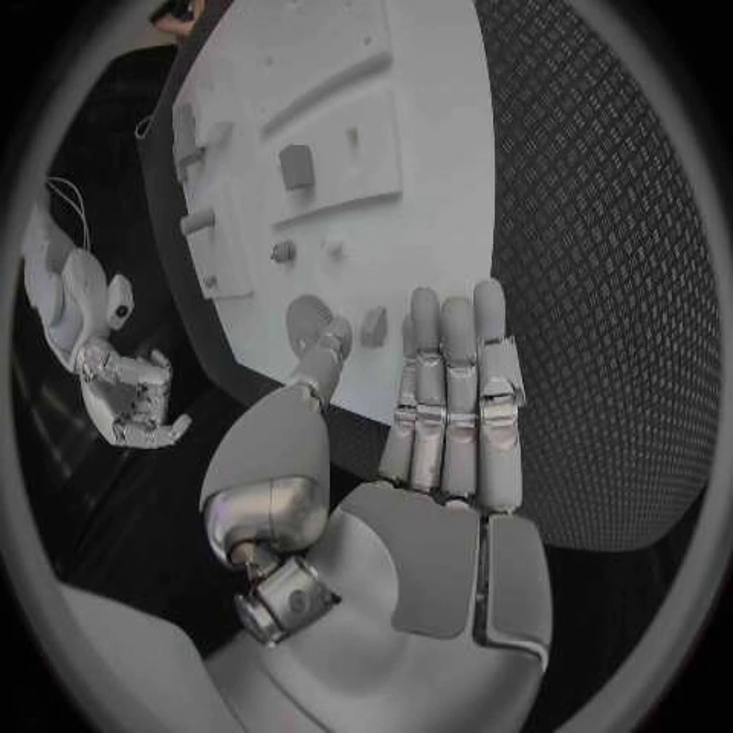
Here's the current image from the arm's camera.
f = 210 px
Camera distance of the disc located at (x=309, y=319)? (in meters) Reply in plain English.

From the look of it, the disc located at (x=309, y=319) is 0.162 metres from the camera.

What's the camera's distance to the point at (x=419, y=174)? (in meters) Reply in plain English.

The point at (x=419, y=174) lies at roughly 0.092 metres from the camera.

How far into the scene is the point at (x=261, y=271), counting from the camera? (in meters) Reply in plain English.

The point at (x=261, y=271) lies at roughly 0.180 metres from the camera.

